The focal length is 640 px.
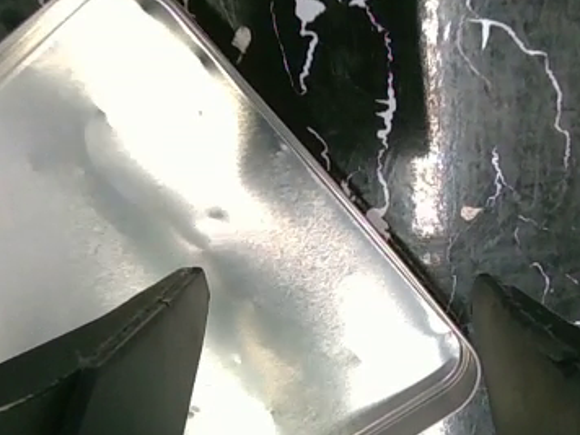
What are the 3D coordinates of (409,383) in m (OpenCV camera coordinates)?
(0.045, 0.062, 0.234)

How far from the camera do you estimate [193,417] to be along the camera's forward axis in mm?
245

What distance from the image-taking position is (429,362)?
0.749ft

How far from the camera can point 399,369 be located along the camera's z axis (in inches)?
9.10

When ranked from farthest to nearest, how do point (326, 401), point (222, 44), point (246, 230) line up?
point (326, 401)
point (246, 230)
point (222, 44)

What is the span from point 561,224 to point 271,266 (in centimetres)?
9.8

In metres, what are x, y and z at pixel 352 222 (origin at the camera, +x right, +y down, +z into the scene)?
(0.020, 0.002, 0.204)

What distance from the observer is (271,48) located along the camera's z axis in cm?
18.5

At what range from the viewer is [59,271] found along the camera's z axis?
220mm

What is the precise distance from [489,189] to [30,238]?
0.151 meters

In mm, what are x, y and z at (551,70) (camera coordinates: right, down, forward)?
(79, -44, 185)

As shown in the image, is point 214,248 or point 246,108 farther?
point 214,248

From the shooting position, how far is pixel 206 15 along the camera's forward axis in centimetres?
18.2

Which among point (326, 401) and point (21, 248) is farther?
point (326, 401)

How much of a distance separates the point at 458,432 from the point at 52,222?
0.168 m

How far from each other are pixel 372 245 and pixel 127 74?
0.092m

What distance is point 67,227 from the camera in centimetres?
21.2

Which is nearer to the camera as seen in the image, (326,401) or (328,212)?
(328,212)

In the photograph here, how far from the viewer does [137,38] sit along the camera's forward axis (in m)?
0.183

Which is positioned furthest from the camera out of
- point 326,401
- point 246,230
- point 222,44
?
point 326,401

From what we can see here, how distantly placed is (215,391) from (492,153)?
0.132 m

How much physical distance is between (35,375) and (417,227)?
5.67 inches

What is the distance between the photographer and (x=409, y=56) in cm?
18.4
